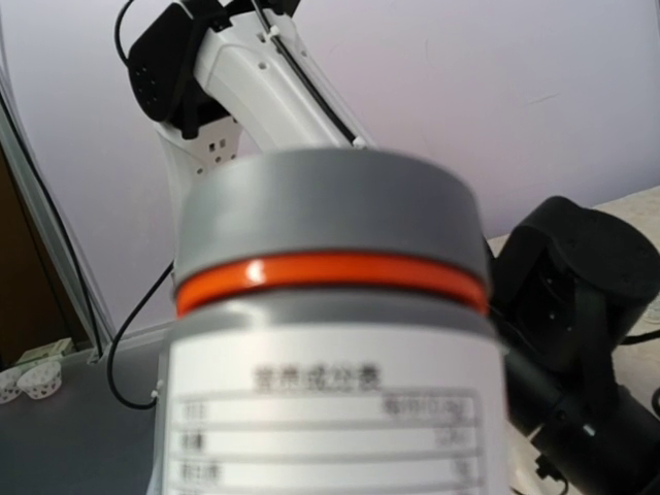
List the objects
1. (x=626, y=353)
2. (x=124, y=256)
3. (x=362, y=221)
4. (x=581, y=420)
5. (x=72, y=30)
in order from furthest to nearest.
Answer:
(x=124, y=256)
(x=72, y=30)
(x=626, y=353)
(x=581, y=420)
(x=362, y=221)

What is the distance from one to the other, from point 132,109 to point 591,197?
73.8 centimetres

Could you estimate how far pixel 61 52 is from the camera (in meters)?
0.673

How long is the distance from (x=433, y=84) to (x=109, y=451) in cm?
64.7

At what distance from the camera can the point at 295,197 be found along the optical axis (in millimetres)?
64

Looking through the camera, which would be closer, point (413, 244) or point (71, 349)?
point (413, 244)

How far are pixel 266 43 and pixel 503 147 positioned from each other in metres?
0.572

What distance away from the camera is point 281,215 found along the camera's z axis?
63 millimetres

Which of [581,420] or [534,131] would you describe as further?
[534,131]

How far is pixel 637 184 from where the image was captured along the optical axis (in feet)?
2.706

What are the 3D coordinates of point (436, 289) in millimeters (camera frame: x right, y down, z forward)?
(14, 5, 64)

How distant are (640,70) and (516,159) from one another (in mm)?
269

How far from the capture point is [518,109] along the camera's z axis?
0.766 meters

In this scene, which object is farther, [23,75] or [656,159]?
[656,159]

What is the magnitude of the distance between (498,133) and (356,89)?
0.758 ft

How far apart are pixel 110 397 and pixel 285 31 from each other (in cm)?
54.0

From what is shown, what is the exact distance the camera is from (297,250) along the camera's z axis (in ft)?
0.201

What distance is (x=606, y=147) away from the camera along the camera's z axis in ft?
2.621

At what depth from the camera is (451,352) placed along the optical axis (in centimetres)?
6.0

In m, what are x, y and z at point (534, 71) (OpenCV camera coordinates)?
(0.321, -0.269, 0.749)

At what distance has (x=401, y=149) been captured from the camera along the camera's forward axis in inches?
30.29

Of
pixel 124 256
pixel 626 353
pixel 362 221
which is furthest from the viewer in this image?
pixel 124 256

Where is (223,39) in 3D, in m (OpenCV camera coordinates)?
(-0.060, -0.123, 0.296)
